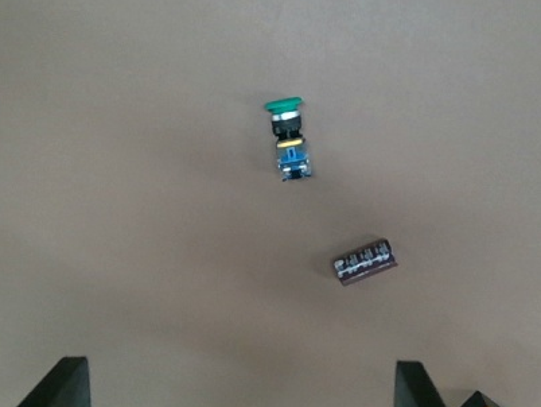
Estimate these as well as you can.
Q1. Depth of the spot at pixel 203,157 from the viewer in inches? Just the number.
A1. 21.5

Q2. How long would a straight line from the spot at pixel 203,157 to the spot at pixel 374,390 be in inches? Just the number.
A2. 12.7

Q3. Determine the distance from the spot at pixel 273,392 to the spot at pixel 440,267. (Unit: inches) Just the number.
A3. 9.3

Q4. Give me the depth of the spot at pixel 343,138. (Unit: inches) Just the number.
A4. 20.8

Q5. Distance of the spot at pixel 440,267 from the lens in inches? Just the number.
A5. 21.7

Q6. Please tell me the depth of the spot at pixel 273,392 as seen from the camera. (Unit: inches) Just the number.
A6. 23.7

